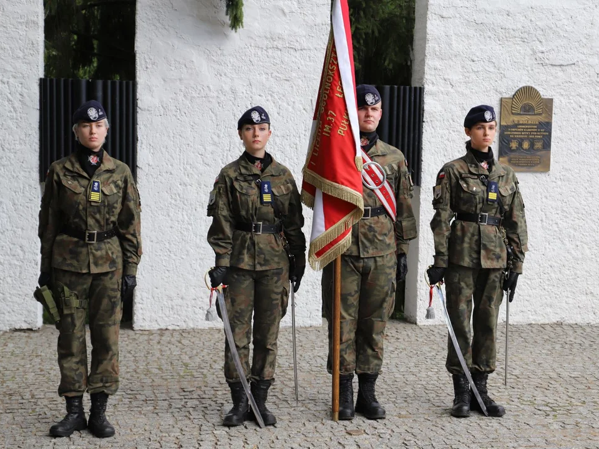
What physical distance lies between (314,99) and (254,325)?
3.30 metres

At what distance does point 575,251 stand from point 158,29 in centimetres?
478

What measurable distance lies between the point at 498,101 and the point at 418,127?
853 mm

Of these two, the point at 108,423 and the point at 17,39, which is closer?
the point at 108,423

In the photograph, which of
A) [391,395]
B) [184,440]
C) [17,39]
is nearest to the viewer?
[184,440]

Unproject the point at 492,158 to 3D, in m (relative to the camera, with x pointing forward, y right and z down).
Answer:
(5.42, 1.31, -0.45)

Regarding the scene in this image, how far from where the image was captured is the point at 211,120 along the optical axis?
769 centimetres

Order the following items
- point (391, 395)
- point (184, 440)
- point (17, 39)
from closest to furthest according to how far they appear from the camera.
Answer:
1. point (184, 440)
2. point (391, 395)
3. point (17, 39)

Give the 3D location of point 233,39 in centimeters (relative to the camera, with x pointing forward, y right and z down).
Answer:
(765, -63, -176)

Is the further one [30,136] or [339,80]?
[30,136]

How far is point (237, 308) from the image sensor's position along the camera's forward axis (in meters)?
5.09

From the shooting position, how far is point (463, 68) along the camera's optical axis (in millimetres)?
8011

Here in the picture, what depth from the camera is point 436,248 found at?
209 inches

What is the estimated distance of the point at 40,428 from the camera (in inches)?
198

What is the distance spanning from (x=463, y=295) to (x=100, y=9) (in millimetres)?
5714

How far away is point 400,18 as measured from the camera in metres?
9.22

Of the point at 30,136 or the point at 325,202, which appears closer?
the point at 325,202

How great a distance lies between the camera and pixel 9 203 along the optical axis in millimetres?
7499

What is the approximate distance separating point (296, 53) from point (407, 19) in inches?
82.0

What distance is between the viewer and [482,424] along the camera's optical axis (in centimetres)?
517

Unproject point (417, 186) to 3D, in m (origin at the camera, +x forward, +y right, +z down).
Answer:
(8.10, 1.20, -0.39)

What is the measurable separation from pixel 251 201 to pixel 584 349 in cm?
396

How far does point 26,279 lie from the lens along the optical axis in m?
7.58
